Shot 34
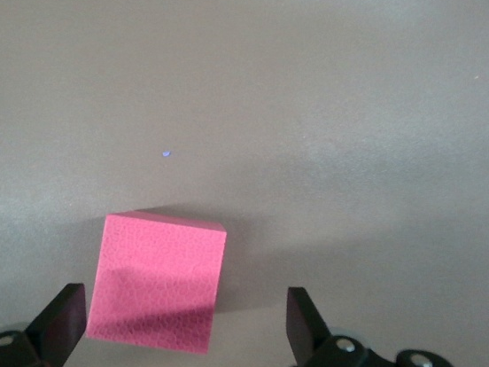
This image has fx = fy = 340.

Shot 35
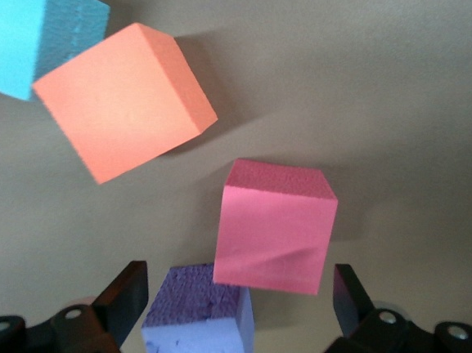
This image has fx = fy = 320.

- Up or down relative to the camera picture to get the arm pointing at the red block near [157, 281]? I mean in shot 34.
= up
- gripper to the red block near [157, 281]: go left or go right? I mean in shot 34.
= left
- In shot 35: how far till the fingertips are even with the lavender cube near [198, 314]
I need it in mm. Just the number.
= 24
